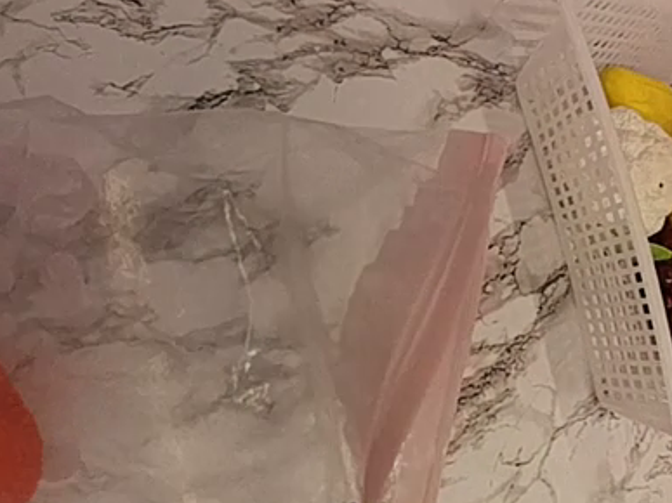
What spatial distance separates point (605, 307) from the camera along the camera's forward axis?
1.251 ft

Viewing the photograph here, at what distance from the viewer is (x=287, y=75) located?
36.2 centimetres

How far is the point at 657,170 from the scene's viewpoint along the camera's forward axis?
1.262 ft

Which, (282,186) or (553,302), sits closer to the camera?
(282,186)

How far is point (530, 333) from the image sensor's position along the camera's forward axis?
0.401m

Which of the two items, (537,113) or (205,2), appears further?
(537,113)

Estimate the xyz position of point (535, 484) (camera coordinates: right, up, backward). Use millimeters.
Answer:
(140, -168, -379)

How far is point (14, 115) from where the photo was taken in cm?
28.8

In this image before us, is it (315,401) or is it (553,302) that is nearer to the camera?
(315,401)

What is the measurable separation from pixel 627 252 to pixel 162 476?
0.307m

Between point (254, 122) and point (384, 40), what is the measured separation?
12.3cm

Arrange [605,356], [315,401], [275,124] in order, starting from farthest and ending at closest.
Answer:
[605,356] → [275,124] → [315,401]

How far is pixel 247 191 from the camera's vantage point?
0.337m

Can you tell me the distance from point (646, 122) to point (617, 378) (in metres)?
0.199

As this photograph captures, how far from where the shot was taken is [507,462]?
373mm

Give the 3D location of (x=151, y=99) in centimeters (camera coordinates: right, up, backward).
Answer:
(-10.8, 8.7, -32.3)

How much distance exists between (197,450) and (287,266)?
116 mm

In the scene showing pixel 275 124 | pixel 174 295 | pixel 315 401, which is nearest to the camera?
pixel 174 295

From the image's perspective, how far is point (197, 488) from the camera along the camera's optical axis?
0.292 metres

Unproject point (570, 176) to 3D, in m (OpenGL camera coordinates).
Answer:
(0.166, 0.053, -0.390)

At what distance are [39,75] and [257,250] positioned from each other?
0.164m

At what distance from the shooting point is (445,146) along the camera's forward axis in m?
0.396

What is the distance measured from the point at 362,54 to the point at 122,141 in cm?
17.4
